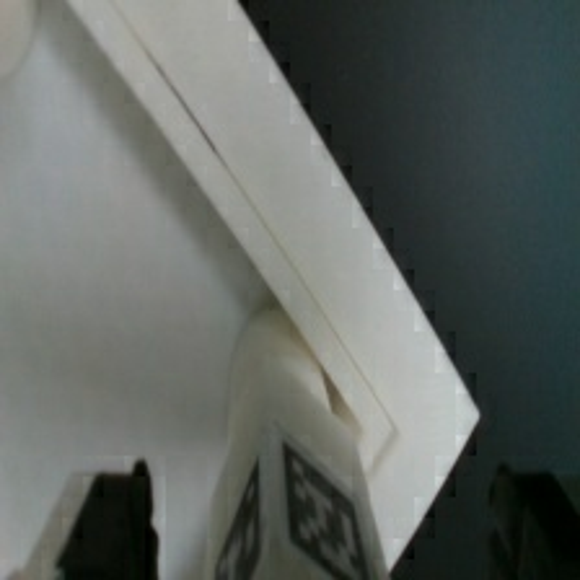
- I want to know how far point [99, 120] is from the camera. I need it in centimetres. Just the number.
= 13.0
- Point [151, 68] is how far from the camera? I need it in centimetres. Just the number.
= 10.5
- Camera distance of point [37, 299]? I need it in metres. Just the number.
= 0.137
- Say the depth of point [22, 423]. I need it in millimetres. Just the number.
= 144
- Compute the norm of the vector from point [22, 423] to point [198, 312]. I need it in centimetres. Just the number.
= 6.5
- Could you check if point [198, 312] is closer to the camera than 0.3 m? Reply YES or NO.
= YES.
